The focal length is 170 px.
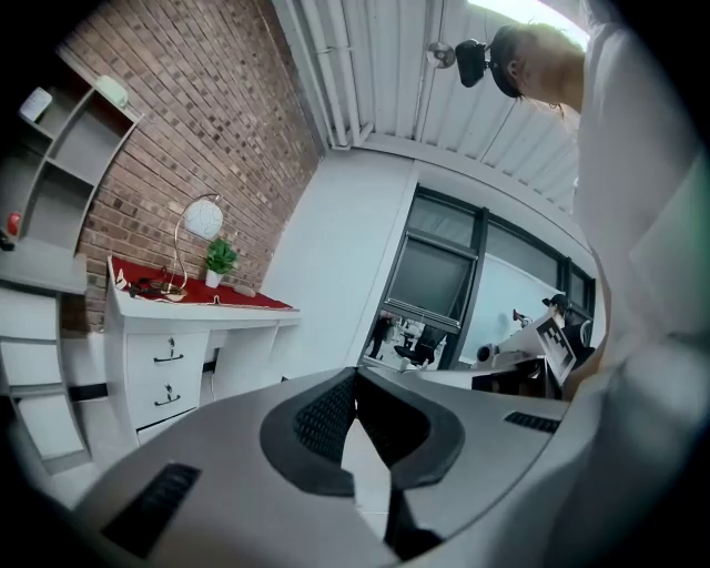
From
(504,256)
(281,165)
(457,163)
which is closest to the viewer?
(281,165)

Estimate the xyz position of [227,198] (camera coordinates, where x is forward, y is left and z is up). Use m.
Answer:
(0.902, 0.832, 0.589)

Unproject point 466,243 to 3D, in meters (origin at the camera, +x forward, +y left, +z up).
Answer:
(1.803, -1.408, 0.519)

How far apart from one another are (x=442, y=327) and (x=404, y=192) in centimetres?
143.2

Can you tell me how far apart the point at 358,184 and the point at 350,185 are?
9.4cm

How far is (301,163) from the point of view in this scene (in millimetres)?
1436

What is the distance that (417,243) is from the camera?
5.890ft

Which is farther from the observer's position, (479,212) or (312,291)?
(479,212)

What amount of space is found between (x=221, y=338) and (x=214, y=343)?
6.2 cm

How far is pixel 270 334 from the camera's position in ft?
3.323

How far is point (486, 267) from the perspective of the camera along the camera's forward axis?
1659mm

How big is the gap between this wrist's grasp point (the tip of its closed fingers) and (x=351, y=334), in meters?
1.328

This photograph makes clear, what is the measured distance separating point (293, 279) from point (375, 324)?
916 millimetres

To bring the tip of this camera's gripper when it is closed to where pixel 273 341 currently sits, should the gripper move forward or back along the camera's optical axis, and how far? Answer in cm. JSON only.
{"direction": "forward", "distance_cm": 90.1}

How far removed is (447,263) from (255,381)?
6.938 ft

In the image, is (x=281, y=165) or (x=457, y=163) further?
(x=457, y=163)

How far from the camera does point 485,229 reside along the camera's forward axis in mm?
1638

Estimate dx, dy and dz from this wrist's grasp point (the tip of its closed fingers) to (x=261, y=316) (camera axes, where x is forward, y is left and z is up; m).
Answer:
(0.747, 0.509, -0.120)

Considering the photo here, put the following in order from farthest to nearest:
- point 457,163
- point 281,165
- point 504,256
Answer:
point 504,256, point 457,163, point 281,165

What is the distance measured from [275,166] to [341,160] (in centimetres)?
88.1

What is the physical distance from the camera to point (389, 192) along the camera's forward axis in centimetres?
156.4

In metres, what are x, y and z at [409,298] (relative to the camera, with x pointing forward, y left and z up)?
(1.727, -0.615, -0.143)

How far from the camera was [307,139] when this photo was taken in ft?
4.421

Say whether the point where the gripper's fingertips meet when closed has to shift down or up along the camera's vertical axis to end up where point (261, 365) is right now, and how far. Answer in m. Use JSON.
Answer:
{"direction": "down", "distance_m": 0.485}

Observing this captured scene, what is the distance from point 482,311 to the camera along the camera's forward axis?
62.38 inches

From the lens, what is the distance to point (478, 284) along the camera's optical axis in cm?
154.8

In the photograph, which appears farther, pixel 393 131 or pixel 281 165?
pixel 393 131
